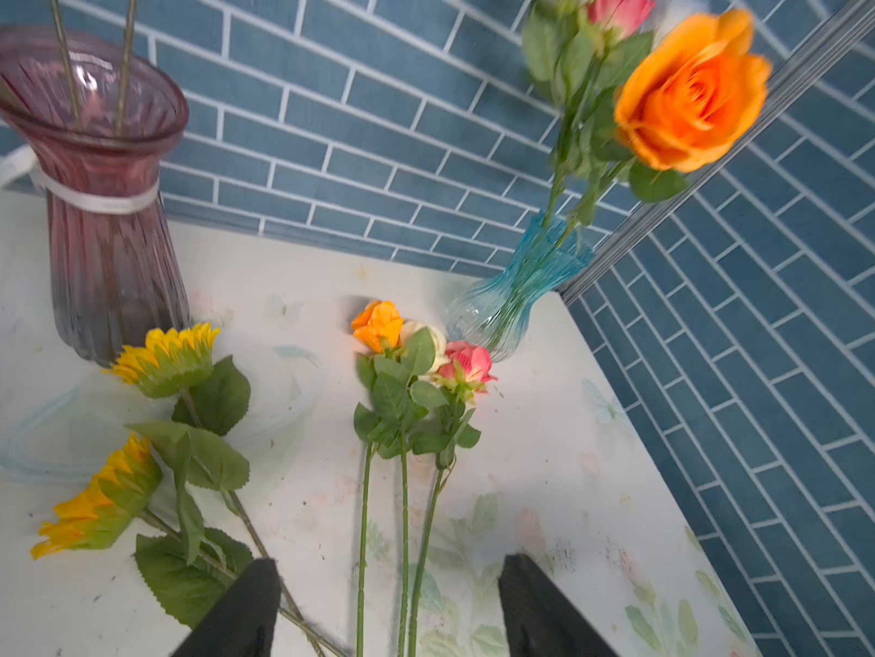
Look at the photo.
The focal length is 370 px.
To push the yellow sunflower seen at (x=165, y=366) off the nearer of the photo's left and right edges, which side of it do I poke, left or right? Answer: right
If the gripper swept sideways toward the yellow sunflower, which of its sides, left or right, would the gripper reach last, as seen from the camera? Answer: left
